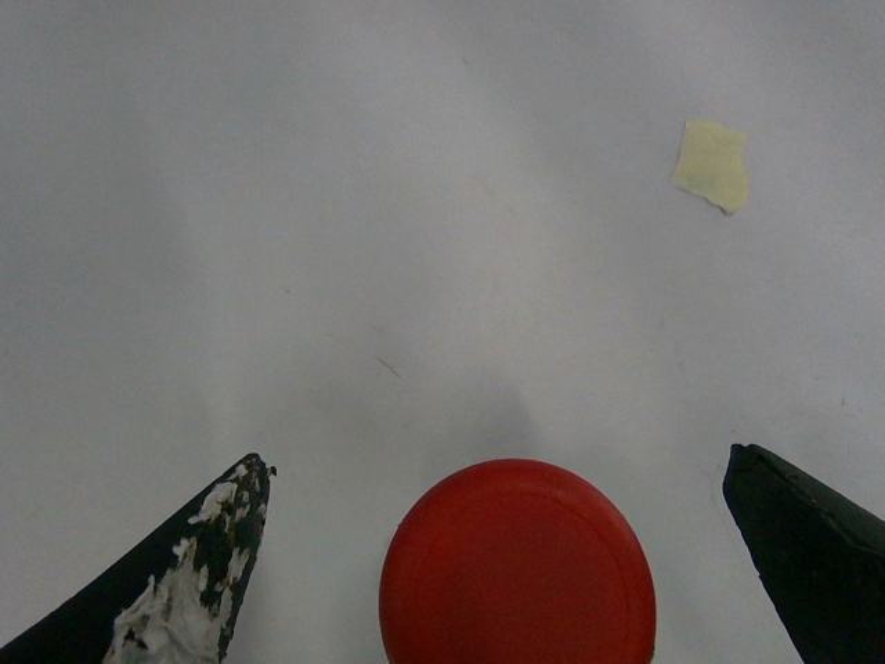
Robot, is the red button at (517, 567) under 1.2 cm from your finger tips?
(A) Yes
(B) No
B
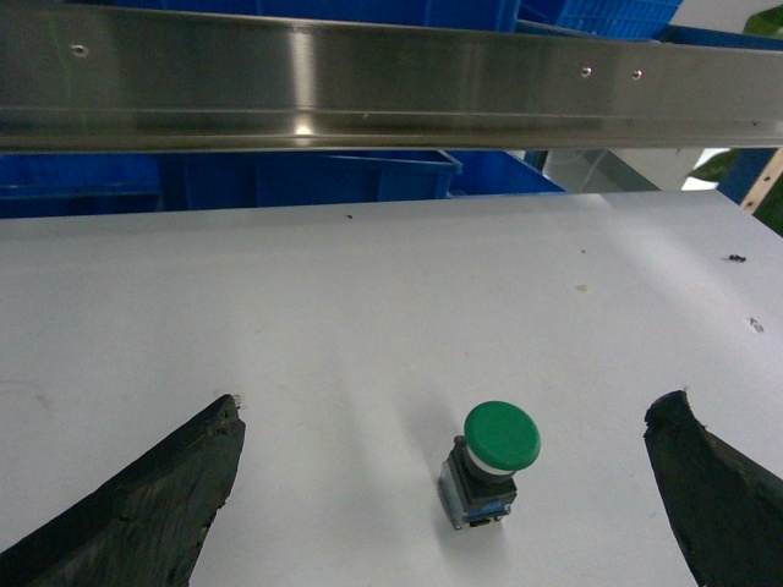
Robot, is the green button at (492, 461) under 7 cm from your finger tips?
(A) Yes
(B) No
B
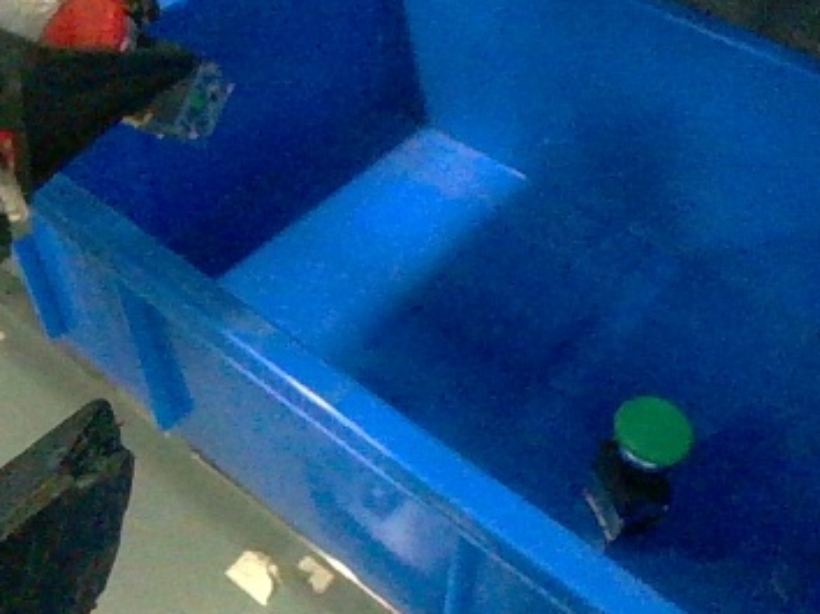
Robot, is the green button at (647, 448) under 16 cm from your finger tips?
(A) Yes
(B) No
B
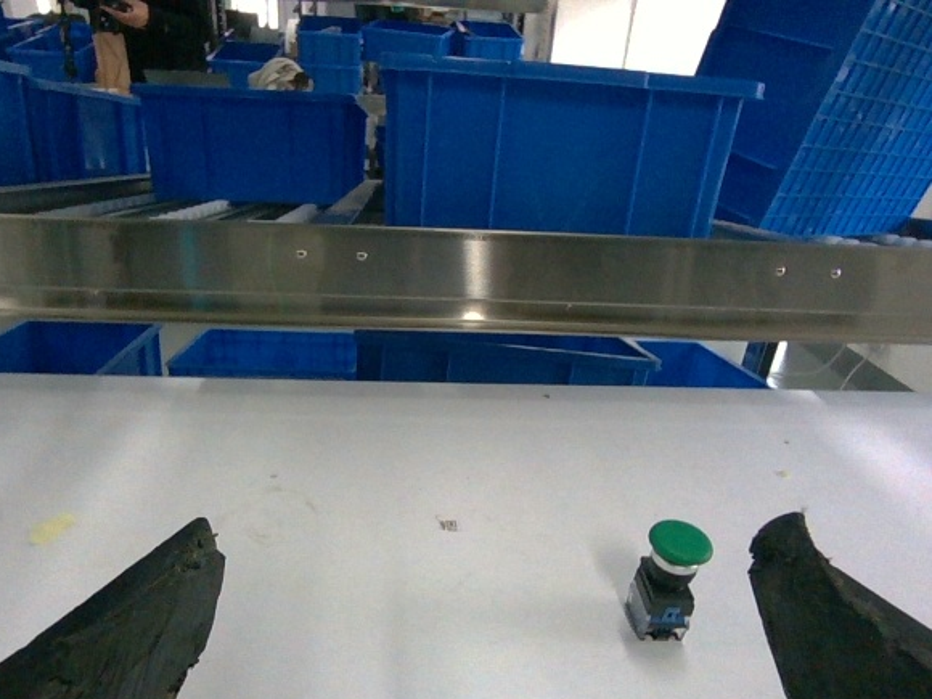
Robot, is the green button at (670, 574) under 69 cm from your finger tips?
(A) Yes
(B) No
A
